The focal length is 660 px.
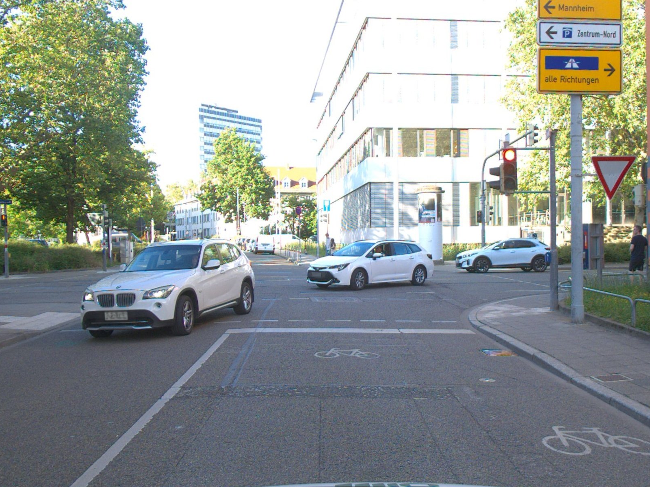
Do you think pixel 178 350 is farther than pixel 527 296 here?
No

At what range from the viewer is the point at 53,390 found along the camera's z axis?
7.36 meters

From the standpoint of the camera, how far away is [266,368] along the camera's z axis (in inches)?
313

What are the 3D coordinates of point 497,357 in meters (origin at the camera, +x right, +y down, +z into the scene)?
(2.41, 1.52, 9.05)

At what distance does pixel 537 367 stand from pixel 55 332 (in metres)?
8.75

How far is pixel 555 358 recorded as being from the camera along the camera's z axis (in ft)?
27.5

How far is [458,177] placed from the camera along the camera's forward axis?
47429mm

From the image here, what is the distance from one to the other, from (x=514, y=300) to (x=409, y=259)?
525 cm

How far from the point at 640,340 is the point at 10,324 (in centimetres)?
1144

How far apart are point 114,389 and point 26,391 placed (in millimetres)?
989

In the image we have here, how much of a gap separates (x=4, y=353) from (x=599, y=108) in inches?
1269

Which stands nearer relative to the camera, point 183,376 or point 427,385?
point 427,385

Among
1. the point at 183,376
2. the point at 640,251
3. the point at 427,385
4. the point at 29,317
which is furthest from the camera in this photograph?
the point at 640,251

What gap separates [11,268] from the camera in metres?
33.4

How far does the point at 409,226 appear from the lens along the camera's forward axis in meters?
47.1

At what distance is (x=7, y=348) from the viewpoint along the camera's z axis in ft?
35.1

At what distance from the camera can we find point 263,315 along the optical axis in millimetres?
13421

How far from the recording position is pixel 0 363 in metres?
9.24

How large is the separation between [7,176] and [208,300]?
25.2m

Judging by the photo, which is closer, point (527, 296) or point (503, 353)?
point (503, 353)

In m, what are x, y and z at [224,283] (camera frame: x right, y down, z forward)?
(-1.91, 0.73, 12.56)

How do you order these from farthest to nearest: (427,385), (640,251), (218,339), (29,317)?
(640,251) > (29,317) > (218,339) > (427,385)

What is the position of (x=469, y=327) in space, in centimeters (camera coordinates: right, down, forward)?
(264, 146, 1190)
